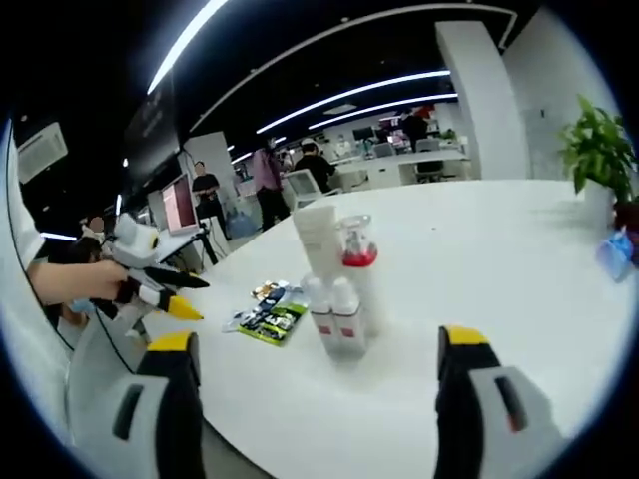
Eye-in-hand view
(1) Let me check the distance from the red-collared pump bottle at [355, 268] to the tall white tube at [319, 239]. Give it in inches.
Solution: approximately 2.2 inches
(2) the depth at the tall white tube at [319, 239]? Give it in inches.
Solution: approximately 9.9 inches
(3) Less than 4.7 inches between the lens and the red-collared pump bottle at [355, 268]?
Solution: no
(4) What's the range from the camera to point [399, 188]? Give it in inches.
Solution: approximately 39.8 inches
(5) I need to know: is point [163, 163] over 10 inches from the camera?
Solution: yes
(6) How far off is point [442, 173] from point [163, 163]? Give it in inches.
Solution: approximately 128.5 inches
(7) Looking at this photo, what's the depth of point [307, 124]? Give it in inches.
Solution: approximately 186.5 inches
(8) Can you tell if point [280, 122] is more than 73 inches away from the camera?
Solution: yes
